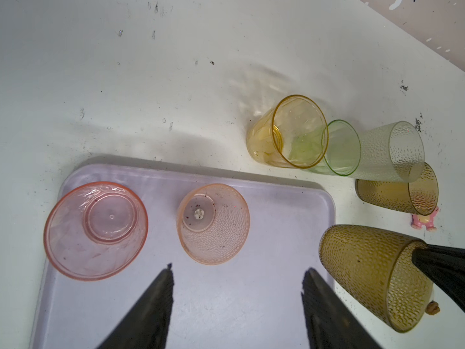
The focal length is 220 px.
the amber tumbler located at <366, 255> lateral displacement relative to the gripper	right: 11.4 cm
the tray located at <237, 309> lateral offset relative to the gripper	right: 0.2 cm
the tray located at <237, 309> camera range	29.5 cm
approach-axis distance from the jaw tips to the amber tumbler located at <366, 255>	7.0 cm
